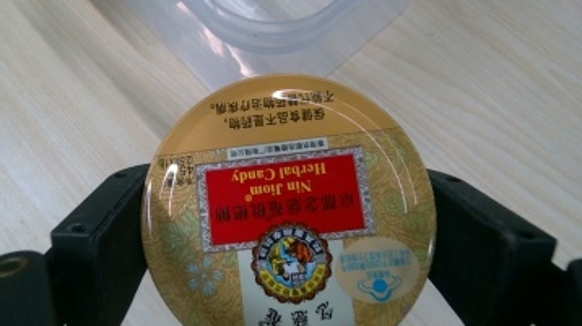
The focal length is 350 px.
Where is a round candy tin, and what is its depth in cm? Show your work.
Position in the image: (290, 219)
Edges: (143, 213), (434, 213)
Apparent size = 434 - 143 = 291 px
True size ~ 6.4 cm
Distance from the camera = focal length * true size / apparent size = 350 * 6.4 / 291 = 7.7 cm
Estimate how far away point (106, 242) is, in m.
0.07
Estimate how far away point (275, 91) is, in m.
0.08
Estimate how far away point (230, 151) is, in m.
0.08
